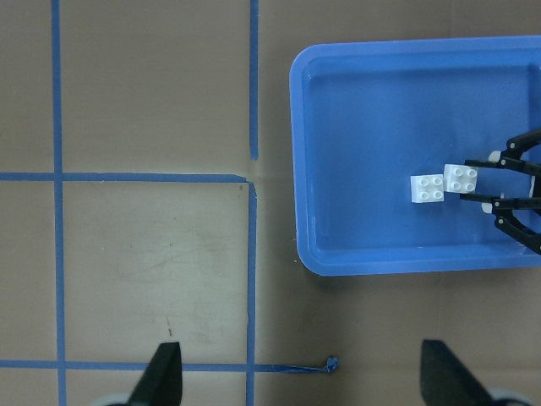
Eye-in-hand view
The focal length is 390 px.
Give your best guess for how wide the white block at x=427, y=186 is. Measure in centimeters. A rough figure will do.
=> approximately 4 centimeters
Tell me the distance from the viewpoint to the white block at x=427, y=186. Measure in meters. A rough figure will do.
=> approximately 0.47 meters
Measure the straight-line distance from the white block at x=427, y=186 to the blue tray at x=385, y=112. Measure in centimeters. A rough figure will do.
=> approximately 10 centimeters
